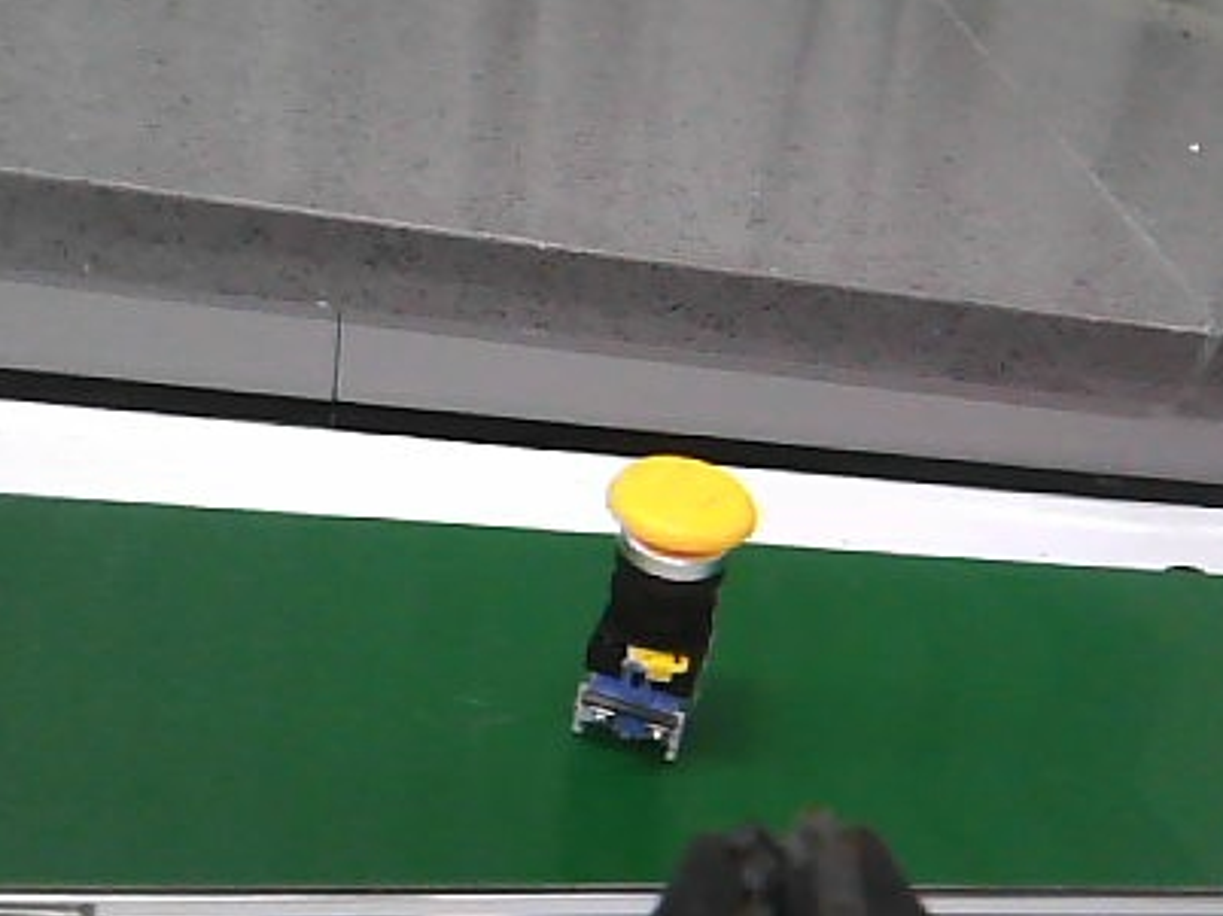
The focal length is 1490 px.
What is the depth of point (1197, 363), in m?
0.667
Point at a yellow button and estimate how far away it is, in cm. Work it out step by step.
Location: (679, 503)
Edge pixels: (613, 508), (756, 508)
Span in pixels = 756 - 613 = 143 px
True span: about 3.6 cm
Distance from the camera = focal length * true span / span in pixels = 1490 * 3.6 / 143 = 37.5 cm
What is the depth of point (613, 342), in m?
0.618
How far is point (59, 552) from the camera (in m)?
0.419
